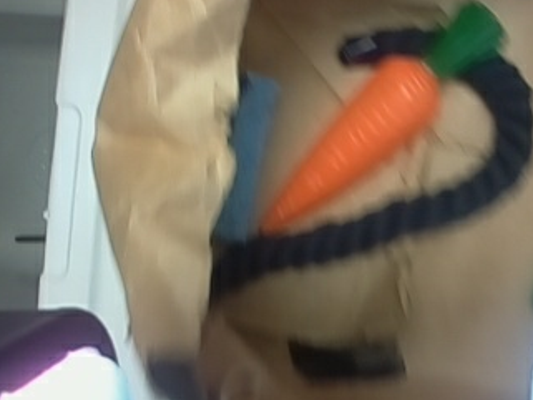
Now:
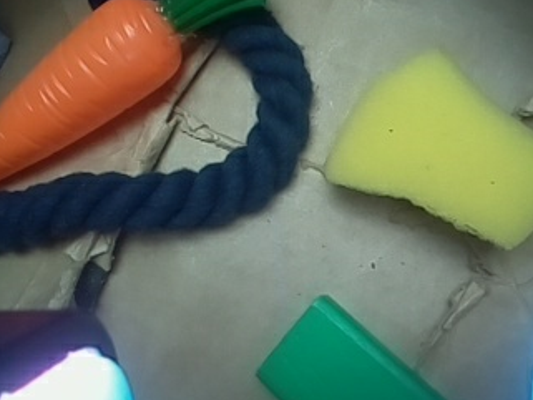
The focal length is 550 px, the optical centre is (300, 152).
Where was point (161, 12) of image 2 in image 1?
[426, 66]
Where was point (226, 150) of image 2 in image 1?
[473, 153]
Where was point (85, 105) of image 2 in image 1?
[380, 147]
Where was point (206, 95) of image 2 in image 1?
[447, 115]
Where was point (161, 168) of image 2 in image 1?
[427, 176]
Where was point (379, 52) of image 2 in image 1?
out of view
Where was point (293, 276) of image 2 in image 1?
out of view
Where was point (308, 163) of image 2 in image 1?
out of view
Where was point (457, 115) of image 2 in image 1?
out of view
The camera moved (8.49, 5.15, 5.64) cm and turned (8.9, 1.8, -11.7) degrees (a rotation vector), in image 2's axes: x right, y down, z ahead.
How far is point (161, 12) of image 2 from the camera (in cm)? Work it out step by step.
Same point in image 1: (426, 66)
Lens distortion: small
With the camera's turn undone = (426, 66) rotated by (-8.9, -1.8, 11.7) degrees = (413, 177)
Parallax in x = 413 − 161 = 252 px
Pixels from centre = 413 − 300 = 113 px
Depth = (focal length × move right − pixels from centre × move ahead) ÷ parallax = (550 × 8.49 − 113 × 5.64) ÷ 252 = (4669.5 − 637.32) ÷ 252 = 4032.18 ÷ 252 = 16.0 cm
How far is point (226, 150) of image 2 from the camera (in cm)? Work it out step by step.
Same point in image 1: (473, 153)
Lens distortion: small
With the camera's turn undone = (473, 153) rotated by (-8.9, -1.8, 11.7) degrees = (445, 272)
Parallax in x = 445 − 226 = 219 px
Pixels from centre = 445 − 300 = 145 px
Depth = (focal length × move right − pixels from centre × move ahead) ÷ parallax = (550 × 8.49 − 145 × 5.64) ÷ 219 = (4669.5 − 817.8) ÷ 219 = 3851.7 ÷ 219 = 17.6 cm
